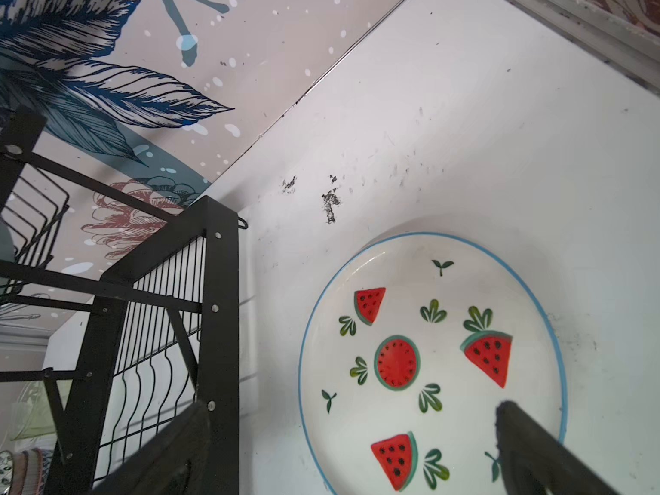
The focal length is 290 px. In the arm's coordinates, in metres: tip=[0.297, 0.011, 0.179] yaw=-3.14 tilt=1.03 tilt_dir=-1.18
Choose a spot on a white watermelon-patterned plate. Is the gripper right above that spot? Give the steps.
White watermelon-patterned plate: pixel (429, 339)
Where the gripper would land: (460, 406)
Offset right in the picture ≈ -0.017 m
Offset up in the picture ≈ 0.045 m
Picture right, in the arm's axes = (cos(yaw), sin(yaw)) = (cos(-3.14), sin(-3.14)) = (-1.000, -0.002)
Picture up, in the arm's axes = (-sin(yaw), cos(yaw)) = (0.002, -1.000)
Move = offset right · picture right + offset up · picture up = -0.017 · (-1.000, -0.002) + 0.045 · (0.002, -1.000) = (0.017, -0.045) m
New position = tip + move = (0.297, 0.011) + (0.017, -0.045) = (0.314, -0.034) m
Distance to move = √(0.017² + (-0.045)²) = 0.048 m
Lined up (within 0.02 m)? 0.048 ≥ 0.02, so no
